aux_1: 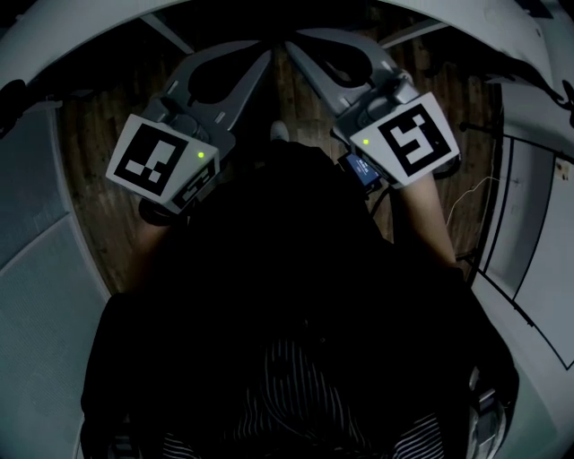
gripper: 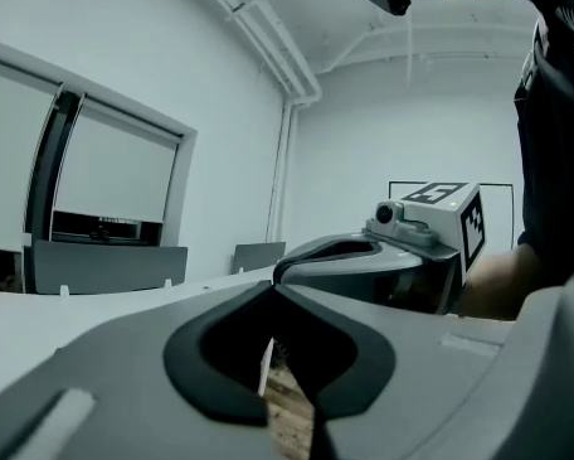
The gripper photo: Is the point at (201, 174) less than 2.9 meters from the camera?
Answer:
yes
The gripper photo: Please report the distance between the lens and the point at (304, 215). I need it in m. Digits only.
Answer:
2.21
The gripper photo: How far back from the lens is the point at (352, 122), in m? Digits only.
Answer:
1.99
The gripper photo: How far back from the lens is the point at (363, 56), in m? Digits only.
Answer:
1.62
